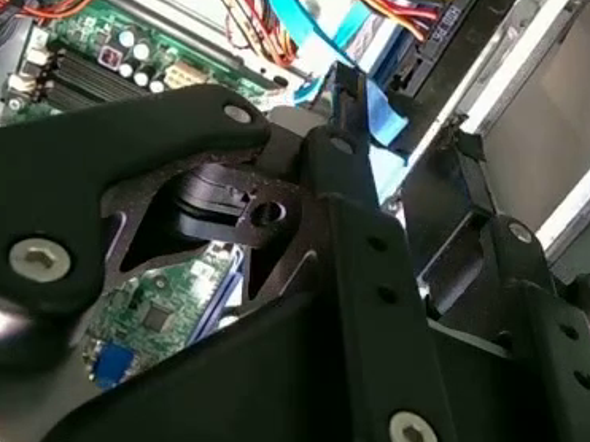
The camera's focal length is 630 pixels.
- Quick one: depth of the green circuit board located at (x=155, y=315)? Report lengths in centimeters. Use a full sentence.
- From the viewpoint of this photo, the green circuit board located at (x=155, y=315) is 42.8 cm away.
